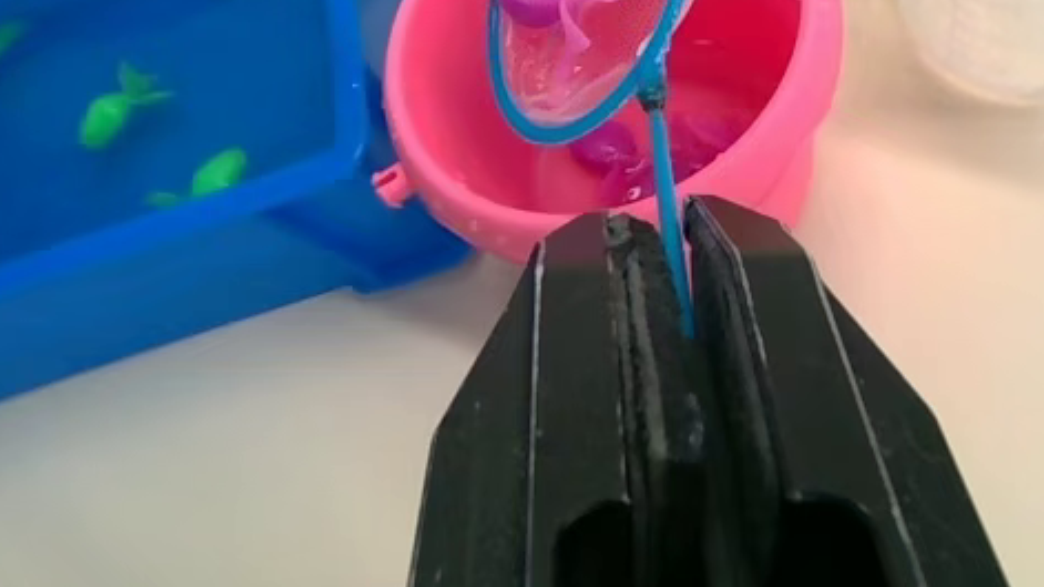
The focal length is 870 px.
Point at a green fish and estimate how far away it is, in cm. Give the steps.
Position in the image: (109, 114)
Opposite edges: (93, 148), (149, 76)
Size in the image = sqrt((149 - 93)^2 + (148 - 76)^2) = 91 px
Actual size: about 3.6 cm
Depth = focal length * actual size / size in the image = 870 * 3.6 / 91 = 34.4 cm
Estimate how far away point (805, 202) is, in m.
0.259
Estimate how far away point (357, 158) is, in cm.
21.6
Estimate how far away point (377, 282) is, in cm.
27.7
